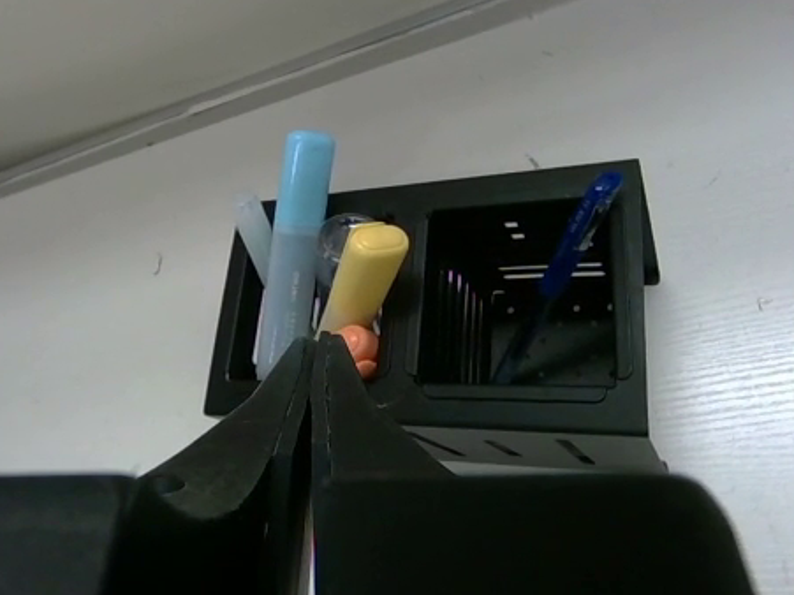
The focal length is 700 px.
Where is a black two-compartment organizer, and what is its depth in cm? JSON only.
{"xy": [485, 235], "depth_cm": 31.4}
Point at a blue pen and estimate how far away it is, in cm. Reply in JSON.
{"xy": [597, 199], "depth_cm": 26.0}
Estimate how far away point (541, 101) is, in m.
0.444
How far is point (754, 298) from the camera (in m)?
0.347
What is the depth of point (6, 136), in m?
0.673
